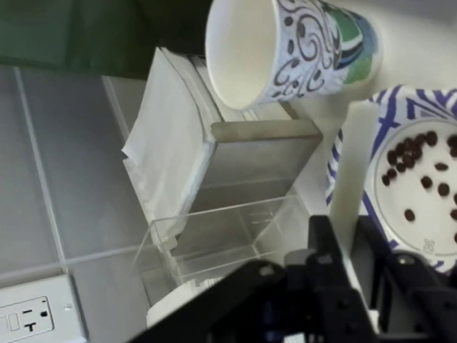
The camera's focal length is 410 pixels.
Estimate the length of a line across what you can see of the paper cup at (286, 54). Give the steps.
Actual size: about 13.5 cm
Edges: (205, 54), (381, 54)
Apparent size = 381 - 205 = 176 px
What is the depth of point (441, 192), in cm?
29.2
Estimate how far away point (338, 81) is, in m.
0.305
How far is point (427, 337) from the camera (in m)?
0.094
